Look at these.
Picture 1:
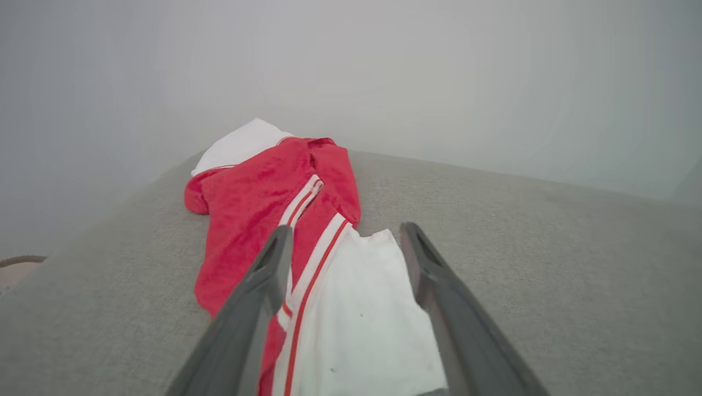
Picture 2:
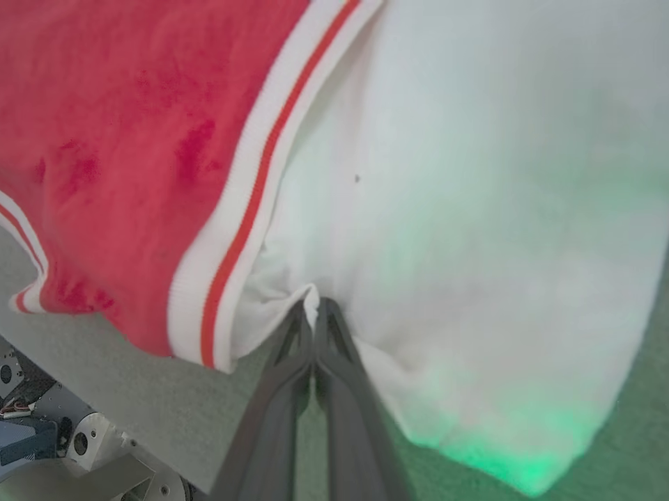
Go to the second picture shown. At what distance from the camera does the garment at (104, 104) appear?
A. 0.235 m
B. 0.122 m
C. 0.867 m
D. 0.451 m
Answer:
B
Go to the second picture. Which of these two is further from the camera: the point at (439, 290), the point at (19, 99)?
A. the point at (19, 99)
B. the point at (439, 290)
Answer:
A
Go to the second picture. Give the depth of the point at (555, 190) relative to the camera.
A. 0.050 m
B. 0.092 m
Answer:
B
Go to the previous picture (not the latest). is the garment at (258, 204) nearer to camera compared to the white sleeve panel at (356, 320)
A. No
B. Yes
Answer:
A
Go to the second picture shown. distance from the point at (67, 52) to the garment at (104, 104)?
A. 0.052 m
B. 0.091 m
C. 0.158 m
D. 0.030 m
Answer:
D
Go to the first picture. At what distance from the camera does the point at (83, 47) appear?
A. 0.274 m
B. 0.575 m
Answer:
B
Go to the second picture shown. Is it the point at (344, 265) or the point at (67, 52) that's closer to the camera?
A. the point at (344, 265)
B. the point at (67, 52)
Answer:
A
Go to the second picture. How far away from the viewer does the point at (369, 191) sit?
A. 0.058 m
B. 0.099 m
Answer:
B
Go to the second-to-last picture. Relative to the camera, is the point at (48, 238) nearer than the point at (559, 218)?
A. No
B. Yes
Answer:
A
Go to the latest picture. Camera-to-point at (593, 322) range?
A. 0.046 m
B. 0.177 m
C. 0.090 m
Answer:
C
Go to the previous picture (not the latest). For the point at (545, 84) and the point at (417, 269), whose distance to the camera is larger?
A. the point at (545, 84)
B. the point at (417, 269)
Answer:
A
